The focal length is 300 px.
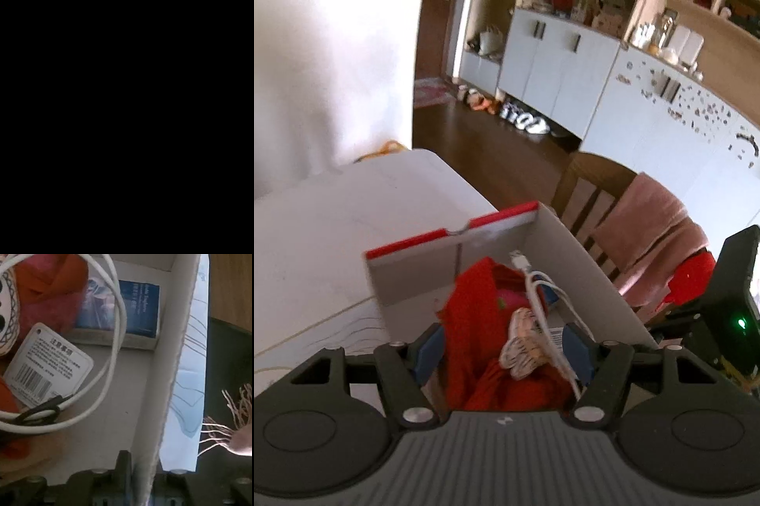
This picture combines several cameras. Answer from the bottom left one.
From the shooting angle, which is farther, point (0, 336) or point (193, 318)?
point (193, 318)

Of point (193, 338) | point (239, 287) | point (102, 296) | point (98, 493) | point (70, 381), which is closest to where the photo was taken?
point (98, 493)

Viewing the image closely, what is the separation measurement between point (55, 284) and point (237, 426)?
466 mm

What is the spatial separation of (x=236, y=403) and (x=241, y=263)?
3.144ft

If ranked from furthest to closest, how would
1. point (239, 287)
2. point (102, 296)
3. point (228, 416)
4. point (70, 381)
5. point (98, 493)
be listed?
1. point (239, 287)
2. point (228, 416)
3. point (102, 296)
4. point (70, 381)
5. point (98, 493)

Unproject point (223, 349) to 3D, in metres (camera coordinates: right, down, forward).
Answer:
(0.196, -0.063, 0.581)

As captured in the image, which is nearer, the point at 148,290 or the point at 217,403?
the point at 148,290

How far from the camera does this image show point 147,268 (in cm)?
26.6

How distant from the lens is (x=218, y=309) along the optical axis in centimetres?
112.3

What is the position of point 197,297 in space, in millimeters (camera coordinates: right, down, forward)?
(66, -76, 264)

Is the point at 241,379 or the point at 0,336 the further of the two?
the point at 241,379

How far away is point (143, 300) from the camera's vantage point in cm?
22.2

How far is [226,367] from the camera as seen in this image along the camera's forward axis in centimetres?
56.8

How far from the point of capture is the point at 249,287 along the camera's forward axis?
3.873ft

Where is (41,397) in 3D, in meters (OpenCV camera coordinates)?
(-0.045, 0.009, 0.156)

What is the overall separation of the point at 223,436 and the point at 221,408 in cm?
5.3

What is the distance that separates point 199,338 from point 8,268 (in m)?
0.174

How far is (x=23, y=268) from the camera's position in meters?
0.141

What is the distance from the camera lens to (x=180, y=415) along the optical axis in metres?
0.228

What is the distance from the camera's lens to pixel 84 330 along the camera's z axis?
211mm

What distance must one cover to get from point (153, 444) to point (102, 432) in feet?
0.357

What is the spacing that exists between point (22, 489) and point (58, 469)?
13.0cm

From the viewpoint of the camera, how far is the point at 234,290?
1.166 metres
